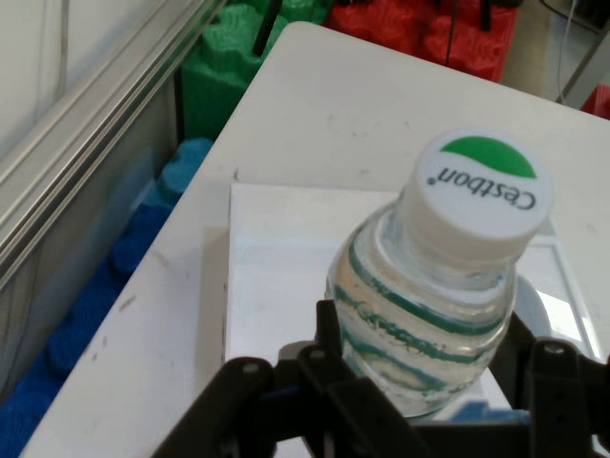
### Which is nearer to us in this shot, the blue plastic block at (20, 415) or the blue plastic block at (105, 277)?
The blue plastic block at (20, 415).

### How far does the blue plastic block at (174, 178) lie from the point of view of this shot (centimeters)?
89.1 cm.

